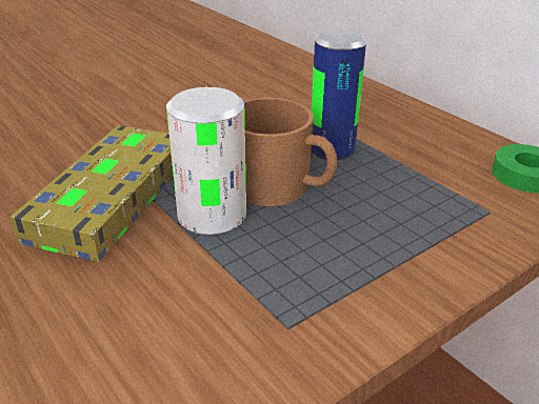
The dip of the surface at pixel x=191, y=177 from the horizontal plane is 90°.
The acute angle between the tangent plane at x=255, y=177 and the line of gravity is 2°.
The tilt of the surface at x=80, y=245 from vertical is 0°.
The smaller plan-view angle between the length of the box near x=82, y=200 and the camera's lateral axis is 72°.
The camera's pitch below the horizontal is 34°.
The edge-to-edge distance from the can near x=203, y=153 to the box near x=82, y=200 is 1.4in.
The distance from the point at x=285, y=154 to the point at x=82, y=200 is 7.5in.
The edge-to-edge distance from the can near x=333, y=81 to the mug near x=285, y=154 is 1.3in.
